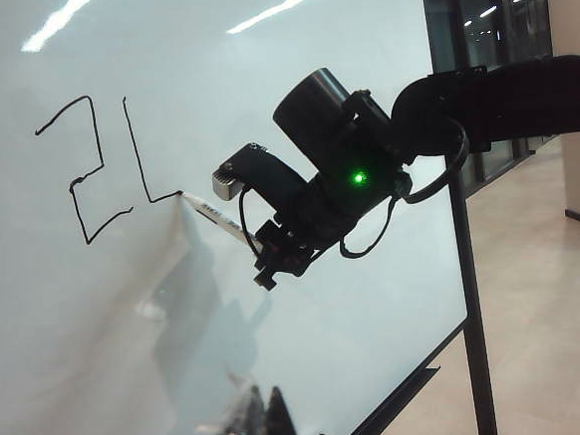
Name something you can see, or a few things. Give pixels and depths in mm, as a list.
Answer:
- marker pen [212, 213]: 532 mm
- board [228, 82]: 555 mm
- L-shaped stroke [141, 167]: 485 mm

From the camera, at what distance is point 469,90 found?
0.311 m

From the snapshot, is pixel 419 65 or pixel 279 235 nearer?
pixel 279 235

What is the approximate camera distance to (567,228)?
116.61 inches

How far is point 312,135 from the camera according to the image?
35.7 cm

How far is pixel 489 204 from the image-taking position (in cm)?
385.6

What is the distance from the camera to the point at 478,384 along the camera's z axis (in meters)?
1.050

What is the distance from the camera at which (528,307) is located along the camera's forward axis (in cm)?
218.6

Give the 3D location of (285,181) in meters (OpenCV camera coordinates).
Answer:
(-0.004, -0.034, 0.424)

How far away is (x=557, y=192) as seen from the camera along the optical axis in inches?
146.06

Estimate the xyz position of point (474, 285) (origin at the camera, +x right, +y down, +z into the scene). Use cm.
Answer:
(40.9, 15.0, 98.7)

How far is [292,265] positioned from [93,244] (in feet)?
0.653

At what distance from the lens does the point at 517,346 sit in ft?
6.276

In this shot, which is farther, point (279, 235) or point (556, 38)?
point (556, 38)

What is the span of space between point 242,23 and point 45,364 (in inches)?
17.12

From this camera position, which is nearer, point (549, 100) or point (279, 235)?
point (549, 100)

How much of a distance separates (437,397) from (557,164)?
366.7 centimetres

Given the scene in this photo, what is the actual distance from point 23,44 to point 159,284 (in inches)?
10.25
